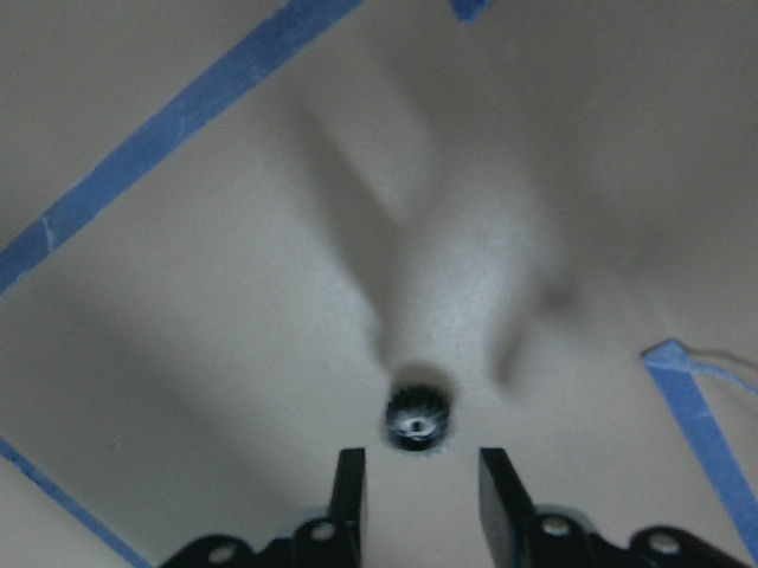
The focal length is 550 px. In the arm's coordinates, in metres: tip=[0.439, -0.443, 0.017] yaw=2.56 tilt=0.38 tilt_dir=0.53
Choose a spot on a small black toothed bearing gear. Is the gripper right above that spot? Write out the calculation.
Small black toothed bearing gear: at (417, 417)
Going straight down, the gripper lands at: (430, 421)
Offset right in the image: about -0.005 m
Offset up in the image: about 0.002 m
Image right, in the arm's axes = (cos(yaw), sin(yaw)) = (cos(2.56), sin(2.56)) = (-0.836, 0.549)
Image up, in the arm's axes = (-sin(yaw), cos(yaw)) = (-0.549, -0.836)
Move = offset right * image right + offset up * image up = -0.005 * (-0.836, 0.549) + 0.002 * (-0.549, -0.836) = (0.003, -0.004) m
New position = tip + move = (0.439, -0.443) + (0.003, -0.004) = (0.442, -0.447) m
Length of the move = sqrt(0.003^2 + (-0.004)^2) = 0.005 m
Lined up (within 0.02 m)? 0.005 < 0.02, so yes
